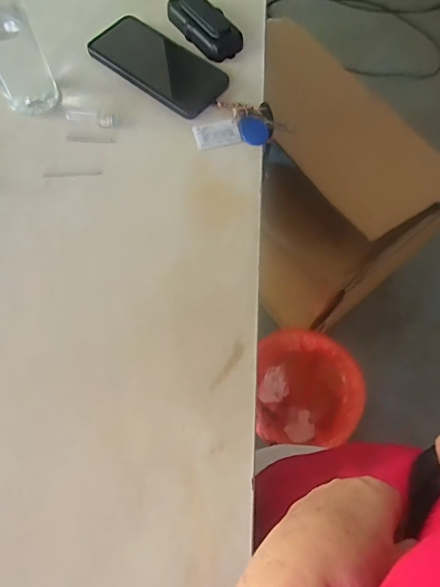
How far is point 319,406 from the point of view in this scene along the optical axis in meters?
0.983

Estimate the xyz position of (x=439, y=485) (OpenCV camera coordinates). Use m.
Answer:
(0.169, 0.148, 0.336)

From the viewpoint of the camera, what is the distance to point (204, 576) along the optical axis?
323mm

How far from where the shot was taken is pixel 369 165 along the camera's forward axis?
1002 mm

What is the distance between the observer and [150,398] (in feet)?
1.230

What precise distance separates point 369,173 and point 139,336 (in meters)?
0.805

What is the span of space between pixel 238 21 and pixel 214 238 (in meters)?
0.330

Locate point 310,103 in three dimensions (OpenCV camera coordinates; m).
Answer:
(0.212, -0.445, 1.021)

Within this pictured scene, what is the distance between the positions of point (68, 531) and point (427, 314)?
3.810 feet

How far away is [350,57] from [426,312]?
113.3 centimetres

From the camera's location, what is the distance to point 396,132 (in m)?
0.964

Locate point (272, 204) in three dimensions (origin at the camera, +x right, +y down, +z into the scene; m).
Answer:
(0.105, -0.176, 0.866)

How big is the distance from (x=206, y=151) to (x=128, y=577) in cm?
39.7

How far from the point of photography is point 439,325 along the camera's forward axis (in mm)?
1243

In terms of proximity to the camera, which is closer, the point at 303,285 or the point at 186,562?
the point at 186,562

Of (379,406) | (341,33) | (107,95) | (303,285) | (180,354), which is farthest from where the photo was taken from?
(341,33)

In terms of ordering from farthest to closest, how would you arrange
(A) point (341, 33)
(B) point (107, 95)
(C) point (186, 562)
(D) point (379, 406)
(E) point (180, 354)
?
(A) point (341, 33)
(D) point (379, 406)
(B) point (107, 95)
(E) point (180, 354)
(C) point (186, 562)

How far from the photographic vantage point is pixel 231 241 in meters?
0.418

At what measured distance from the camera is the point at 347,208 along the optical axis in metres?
1.060

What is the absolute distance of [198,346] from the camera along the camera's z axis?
0.394 meters

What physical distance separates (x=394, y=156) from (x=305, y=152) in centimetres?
20.6

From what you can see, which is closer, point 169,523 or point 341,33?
point 169,523

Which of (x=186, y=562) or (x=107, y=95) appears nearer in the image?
(x=186, y=562)
